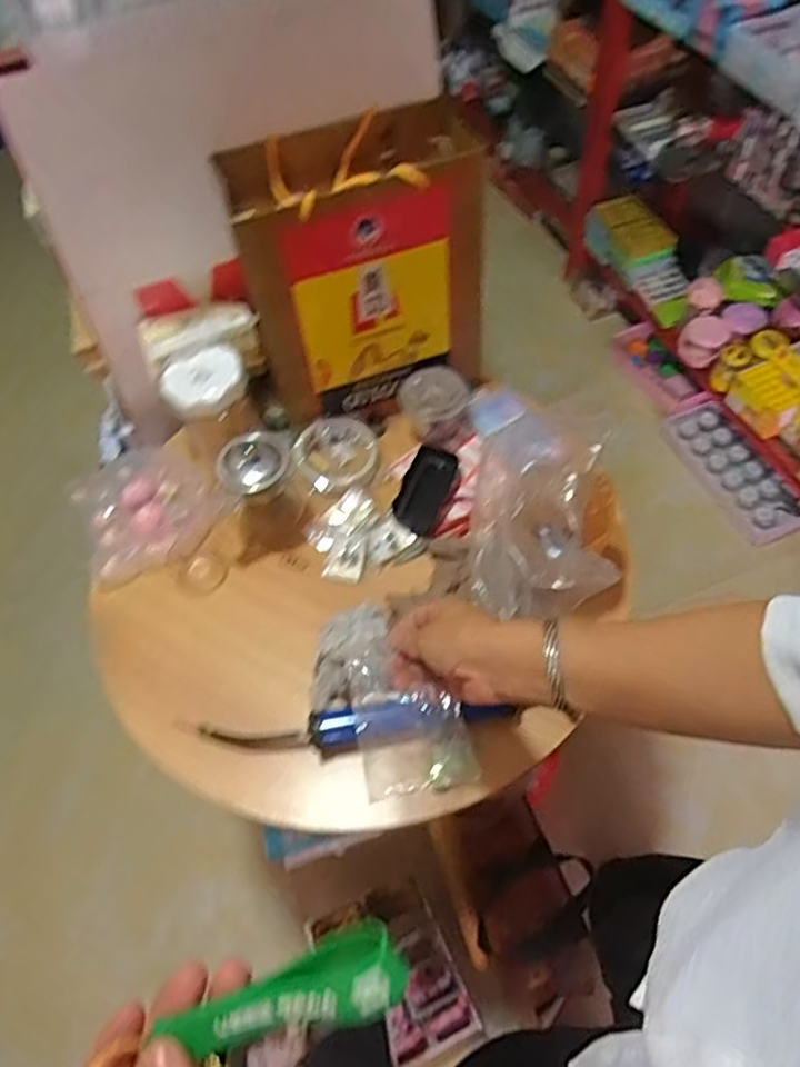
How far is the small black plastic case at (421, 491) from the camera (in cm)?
81.2
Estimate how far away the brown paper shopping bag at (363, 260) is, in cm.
78.2
